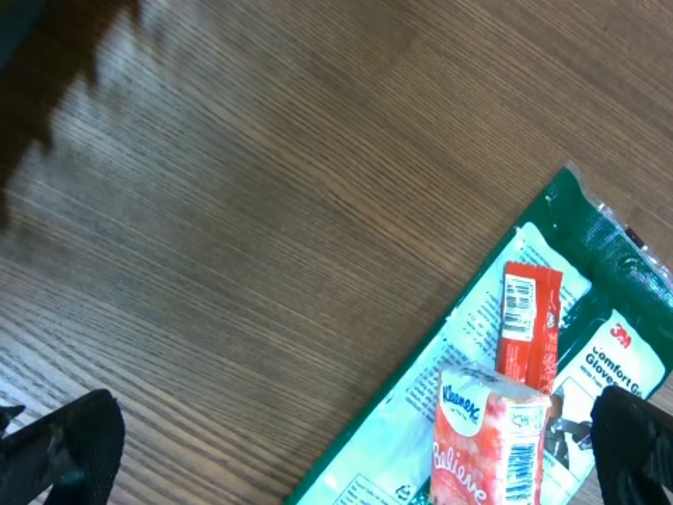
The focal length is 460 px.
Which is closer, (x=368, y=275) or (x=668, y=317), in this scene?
(x=368, y=275)

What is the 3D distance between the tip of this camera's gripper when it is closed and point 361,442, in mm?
143

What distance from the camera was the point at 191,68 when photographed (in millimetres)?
220

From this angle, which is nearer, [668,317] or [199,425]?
[199,425]

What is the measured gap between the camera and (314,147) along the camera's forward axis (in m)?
0.230

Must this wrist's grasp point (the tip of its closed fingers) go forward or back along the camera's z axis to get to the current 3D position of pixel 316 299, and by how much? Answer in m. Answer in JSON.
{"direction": "forward", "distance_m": 0.137}

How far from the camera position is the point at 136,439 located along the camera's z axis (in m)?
0.221

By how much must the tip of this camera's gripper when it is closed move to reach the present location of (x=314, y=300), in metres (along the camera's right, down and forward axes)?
(-0.015, -0.009, 0.137)

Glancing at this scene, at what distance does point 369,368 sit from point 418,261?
62 mm

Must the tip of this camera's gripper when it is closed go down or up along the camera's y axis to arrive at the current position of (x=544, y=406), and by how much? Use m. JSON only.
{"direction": "down", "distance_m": 0.029}

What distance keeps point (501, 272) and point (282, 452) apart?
0.478ft

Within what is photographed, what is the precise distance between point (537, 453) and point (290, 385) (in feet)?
0.386

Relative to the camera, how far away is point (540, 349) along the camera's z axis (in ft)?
0.733

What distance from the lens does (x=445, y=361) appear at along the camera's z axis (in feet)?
0.760

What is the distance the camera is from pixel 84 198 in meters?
0.215

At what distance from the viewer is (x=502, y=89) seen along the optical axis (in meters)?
0.246

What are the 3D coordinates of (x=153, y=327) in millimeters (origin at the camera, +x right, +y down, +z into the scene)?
(-87, 36, 221)

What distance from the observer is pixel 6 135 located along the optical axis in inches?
8.24

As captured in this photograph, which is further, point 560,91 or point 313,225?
point 560,91

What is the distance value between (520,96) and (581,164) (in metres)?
0.053

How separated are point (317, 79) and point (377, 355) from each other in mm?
145

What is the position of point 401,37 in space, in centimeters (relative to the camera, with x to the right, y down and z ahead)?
(3.4, -11.3, 23.6)

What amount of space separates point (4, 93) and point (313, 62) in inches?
5.49

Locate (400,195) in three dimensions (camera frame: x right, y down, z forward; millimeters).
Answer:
(34, -30, 238)

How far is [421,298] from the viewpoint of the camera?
0.240m
